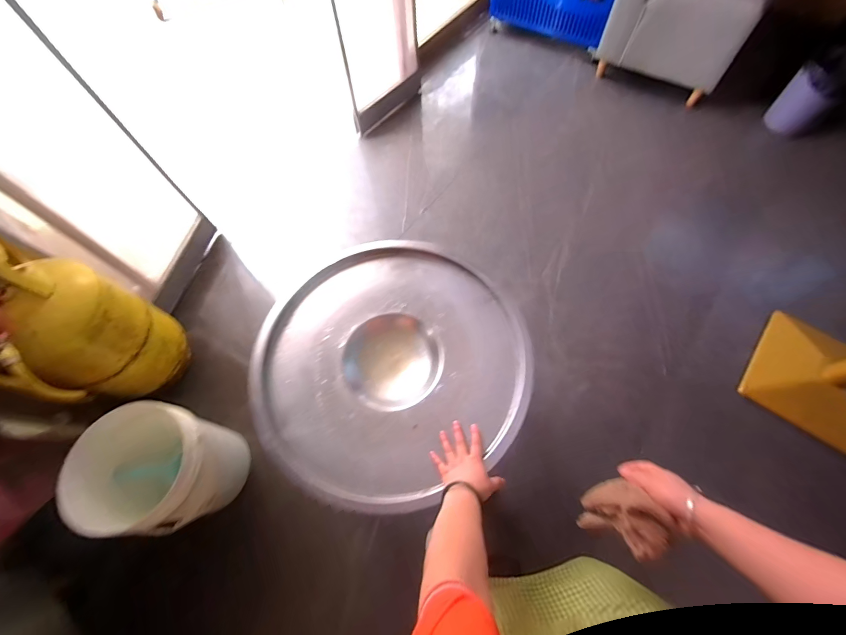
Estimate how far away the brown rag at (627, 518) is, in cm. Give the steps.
Edge pixels: (583, 494), (670, 544)
Physical size ≈ 14.5 cm
Apparent size = √((670 - 583)² + (544 - 494)²) = 100 px
Focal length ≈ 360 px
Depth = focal length × physical size / apparent size = 360 × 14.5 / 100 = 52.2 cm
